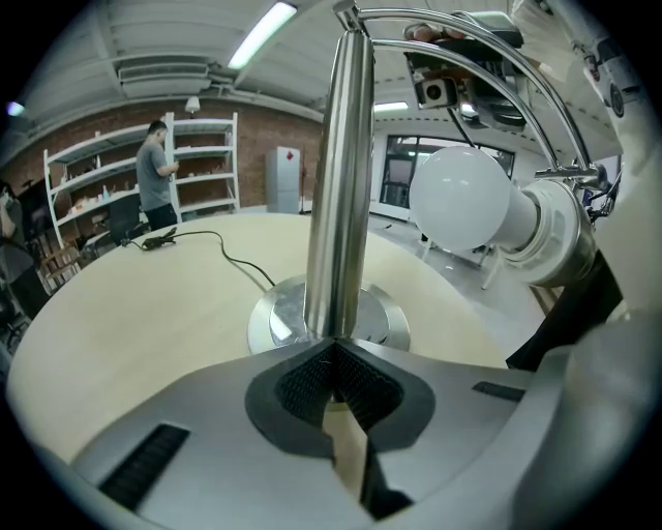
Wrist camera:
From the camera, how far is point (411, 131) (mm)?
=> 3327 mm from the camera.
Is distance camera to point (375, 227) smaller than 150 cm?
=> Nope.
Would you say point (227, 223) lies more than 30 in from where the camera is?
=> Nope.
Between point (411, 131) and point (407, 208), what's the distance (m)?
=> Roughly 2.25 m in a straight line.
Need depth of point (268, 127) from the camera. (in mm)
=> About 2492 mm.
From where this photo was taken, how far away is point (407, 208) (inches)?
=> Approximately 171 in.
